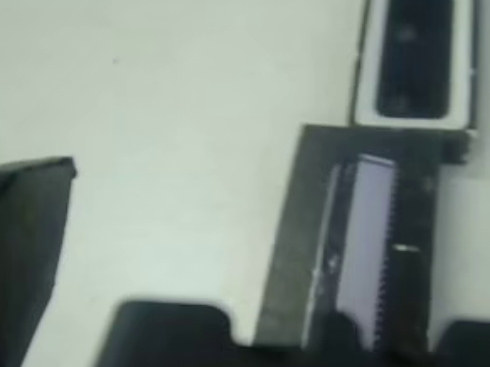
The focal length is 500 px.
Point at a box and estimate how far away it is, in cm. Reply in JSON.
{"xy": [378, 41], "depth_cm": 21.4}
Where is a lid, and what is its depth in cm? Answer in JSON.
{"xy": [362, 255], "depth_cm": 16.5}
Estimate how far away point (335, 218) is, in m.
0.172
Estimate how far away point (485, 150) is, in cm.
20.7
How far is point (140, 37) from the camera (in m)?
0.268
